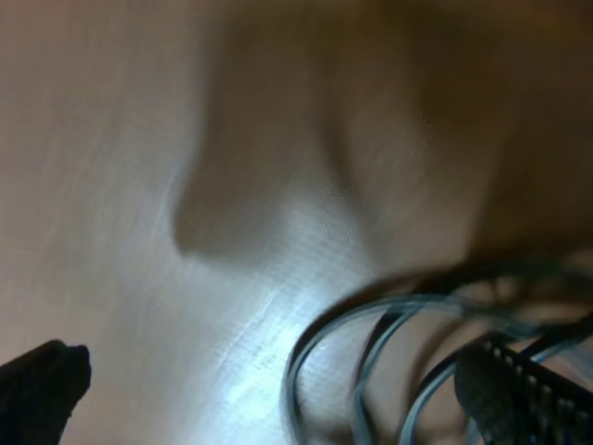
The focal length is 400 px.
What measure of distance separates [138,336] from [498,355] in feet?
0.374

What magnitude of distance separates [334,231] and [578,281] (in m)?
0.068

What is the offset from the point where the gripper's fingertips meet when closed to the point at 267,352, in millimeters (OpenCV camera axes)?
(-4, 11, 41)

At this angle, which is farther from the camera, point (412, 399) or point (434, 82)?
point (412, 399)

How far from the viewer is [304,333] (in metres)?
0.131

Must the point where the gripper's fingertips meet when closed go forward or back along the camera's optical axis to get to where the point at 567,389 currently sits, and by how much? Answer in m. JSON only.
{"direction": "back", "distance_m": 0.022}

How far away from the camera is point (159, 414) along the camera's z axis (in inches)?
6.08

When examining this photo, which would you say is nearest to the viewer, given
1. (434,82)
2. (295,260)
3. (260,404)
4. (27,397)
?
(27,397)

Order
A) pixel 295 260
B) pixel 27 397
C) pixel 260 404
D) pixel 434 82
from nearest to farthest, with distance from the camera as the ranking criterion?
pixel 27 397
pixel 434 82
pixel 295 260
pixel 260 404

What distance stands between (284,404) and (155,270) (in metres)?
0.067

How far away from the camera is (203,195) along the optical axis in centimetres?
11.8

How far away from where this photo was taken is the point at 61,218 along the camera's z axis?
0.127m

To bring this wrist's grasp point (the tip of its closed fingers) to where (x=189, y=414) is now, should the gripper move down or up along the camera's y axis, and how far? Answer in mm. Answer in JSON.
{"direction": "down", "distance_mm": 40}

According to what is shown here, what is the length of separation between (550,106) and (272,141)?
0.069 meters

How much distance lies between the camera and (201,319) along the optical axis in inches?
5.31

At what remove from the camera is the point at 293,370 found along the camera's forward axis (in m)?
0.138

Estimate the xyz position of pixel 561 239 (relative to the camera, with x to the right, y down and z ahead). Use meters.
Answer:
(0.071, 0.004, 0.110)

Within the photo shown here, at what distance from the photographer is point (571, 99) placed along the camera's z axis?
9.8cm

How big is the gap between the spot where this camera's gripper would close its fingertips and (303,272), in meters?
0.035

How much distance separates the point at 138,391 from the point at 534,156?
0.153 m

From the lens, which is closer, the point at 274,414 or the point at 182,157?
the point at 182,157

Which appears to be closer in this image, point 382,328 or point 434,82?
point 434,82

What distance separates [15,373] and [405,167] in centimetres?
9.9

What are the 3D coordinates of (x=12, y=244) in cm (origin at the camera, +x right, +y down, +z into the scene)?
(-9.9, 0.8, 13.4)

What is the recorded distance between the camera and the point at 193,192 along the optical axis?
0.118 meters

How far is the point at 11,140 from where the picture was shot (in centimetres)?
11.9

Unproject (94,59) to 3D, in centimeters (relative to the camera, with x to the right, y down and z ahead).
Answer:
(-5.6, -4.5, 10.8)
